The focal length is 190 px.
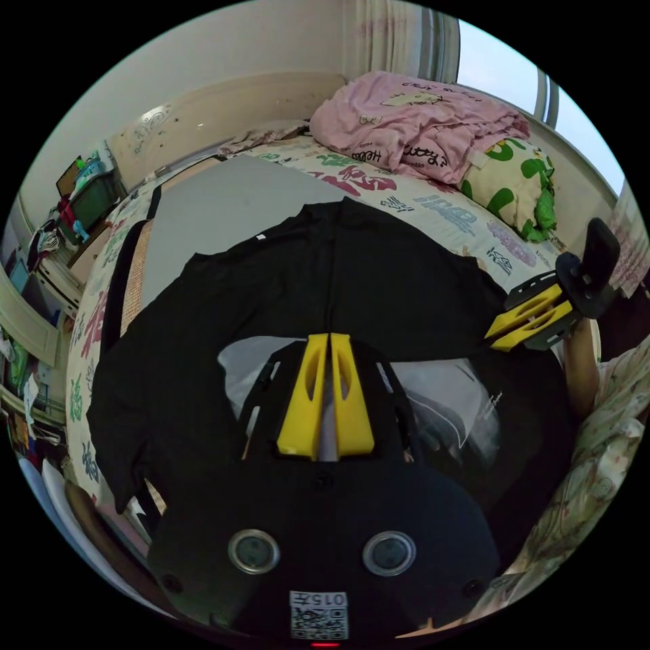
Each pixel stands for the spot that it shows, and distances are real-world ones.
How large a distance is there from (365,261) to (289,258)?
13.9cm

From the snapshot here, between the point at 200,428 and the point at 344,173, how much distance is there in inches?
33.83

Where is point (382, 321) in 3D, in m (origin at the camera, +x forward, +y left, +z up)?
(0.275, -0.082, 0.015)

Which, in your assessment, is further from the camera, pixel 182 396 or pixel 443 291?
pixel 443 291

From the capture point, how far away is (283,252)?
340 millimetres

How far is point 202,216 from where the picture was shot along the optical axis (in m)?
0.465

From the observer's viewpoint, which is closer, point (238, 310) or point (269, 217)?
point (238, 310)

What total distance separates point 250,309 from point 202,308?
96 mm

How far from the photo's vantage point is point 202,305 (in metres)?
0.288

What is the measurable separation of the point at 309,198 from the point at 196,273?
0.371 m

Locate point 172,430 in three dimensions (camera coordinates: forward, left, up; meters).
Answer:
(0.199, 0.227, -0.145)

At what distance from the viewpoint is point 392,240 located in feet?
1.150

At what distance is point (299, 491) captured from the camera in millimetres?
43

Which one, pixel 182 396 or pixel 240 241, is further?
pixel 240 241

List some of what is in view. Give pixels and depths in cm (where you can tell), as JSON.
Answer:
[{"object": "green-and-white pillow", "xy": [511, 183]}, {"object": "black t-shirt", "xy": [256, 290], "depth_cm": 30.0}, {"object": "grey board", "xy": [223, 210], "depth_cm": 46.8}]

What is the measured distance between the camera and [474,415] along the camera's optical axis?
0.210m

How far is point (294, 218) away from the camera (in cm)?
39.4

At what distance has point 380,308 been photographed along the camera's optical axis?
0.285 m
